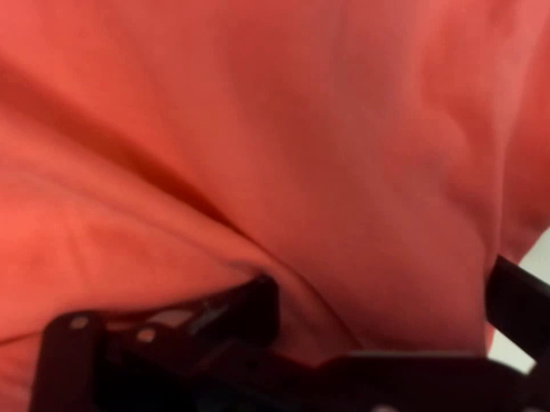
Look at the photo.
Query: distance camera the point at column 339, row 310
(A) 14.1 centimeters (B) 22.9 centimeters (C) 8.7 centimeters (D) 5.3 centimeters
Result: (A) 14.1 centimeters
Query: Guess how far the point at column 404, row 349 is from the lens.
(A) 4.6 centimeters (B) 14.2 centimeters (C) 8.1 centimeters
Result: (B) 14.2 centimeters
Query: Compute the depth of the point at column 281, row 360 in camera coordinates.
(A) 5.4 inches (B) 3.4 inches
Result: (B) 3.4 inches
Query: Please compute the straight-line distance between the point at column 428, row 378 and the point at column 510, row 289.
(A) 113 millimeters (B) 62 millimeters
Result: (B) 62 millimeters
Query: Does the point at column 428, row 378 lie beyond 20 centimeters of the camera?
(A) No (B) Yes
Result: (A) No
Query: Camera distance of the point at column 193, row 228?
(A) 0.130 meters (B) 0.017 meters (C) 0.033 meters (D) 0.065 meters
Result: (A) 0.130 meters
